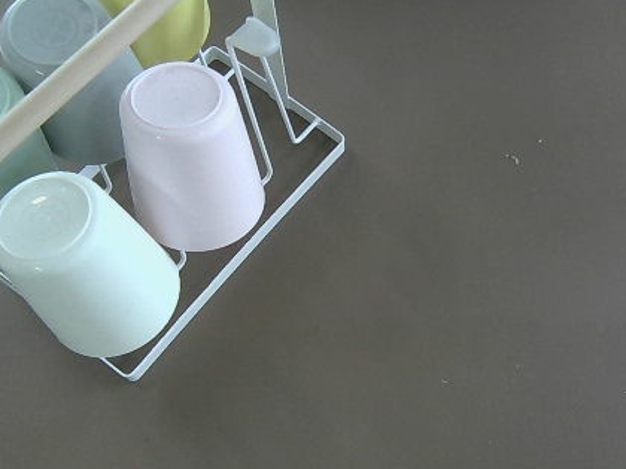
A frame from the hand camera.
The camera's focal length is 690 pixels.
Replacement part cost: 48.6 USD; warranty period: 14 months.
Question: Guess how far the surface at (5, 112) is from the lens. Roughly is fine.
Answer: About 36 centimetres.

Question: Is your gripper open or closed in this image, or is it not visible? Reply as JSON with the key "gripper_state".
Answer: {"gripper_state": "not visible"}

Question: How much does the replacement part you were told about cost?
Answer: 48.6 USD

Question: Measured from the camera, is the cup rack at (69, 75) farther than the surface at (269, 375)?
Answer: No.

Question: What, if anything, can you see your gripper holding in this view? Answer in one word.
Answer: Nothing

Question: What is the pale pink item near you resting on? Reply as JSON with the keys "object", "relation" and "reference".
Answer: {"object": "pale pink cup", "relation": "on", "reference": "white wire rack"}

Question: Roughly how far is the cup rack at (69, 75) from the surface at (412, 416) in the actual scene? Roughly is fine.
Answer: About 28 centimetres.

